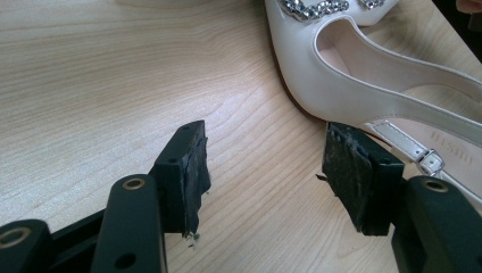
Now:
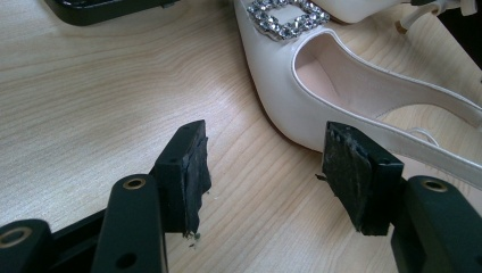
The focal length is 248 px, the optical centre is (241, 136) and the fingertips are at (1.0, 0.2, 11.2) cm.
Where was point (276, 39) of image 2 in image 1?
[301, 19]
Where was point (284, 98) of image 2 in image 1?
[305, 71]
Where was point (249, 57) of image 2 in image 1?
[274, 36]
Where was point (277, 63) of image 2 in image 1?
[301, 40]
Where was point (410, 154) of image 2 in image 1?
[417, 117]
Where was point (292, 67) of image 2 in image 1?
[314, 44]
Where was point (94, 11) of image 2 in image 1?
out of view
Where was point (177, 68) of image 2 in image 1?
[211, 41]
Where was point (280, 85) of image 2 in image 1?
[302, 59]
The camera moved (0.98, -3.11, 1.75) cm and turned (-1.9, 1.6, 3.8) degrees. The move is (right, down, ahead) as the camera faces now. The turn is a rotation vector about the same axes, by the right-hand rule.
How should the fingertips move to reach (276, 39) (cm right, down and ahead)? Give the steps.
Same point in image 1: (301, 19)
Lens distortion: small
With the camera's turn undone = (301, 19) rotated by (1.9, -1.6, -3.8) degrees = (286, 6)
Disparity in y = 6 - 39 = -33 px
Pixels from centre = 6 - 136 = -130 px
Depth = (focal length * move down - pixels from centre * move ahead) / disparity = (248 * (-3.11) - (-130) * 1.75) / (-33) = (-771.28 - (-227.5)) / (-33) = -543.78 / (-33) = 16.5 cm
Right of the camera = (x - centre x) * depth / focal length = (276 - 241) * 16.5 / 248 = 2.3 cm
Down from the camera = (y - centre y) * depth / focal length = (39 - 136) * 16.5 / 248 = -6.5 cm
From the fingertips = (right, down, depth) - fingertips = (2.3, -6.5, 16.5) - (1.0, 0.2, 11.2) = (1.3, -6.7, 5.3) cm
Between the fingers? no
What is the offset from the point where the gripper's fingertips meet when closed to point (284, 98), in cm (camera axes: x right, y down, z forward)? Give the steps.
Same point in image 1: (305, 71)
Lens distortion: small
With the camera's turn undone = (305, 71) rotated by (1.9, -1.6, -3.8) degrees = (294, 59)
Disparity in y = 59 - 98 = -39 px
Pixels from centre = 59 - 136 = -77 px
Depth = (focal length * move down - pixels from centre * move ahead) / disparity = (248 * (-3.11) - (-77) * 1.75) / (-39) = (-771.28 - (-134.75)) / (-39) = -636.53 / (-39) = 16.3 cm
Right of the camera = (x - centre x) * depth / focal length = (284 - 241) * 16.3 / 248 = 2.8 cm
Down from the camera = (y - centre y) * depth / focal length = (98 - 136) * 16.3 / 248 = -2.5 cm
From the fingertips = (right, down, depth) - fingertips = (2.8, -2.5, 16.3) - (1.0, 0.2, 11.2) = (1.8, -2.7, 5.1) cm
Between the fingers? no
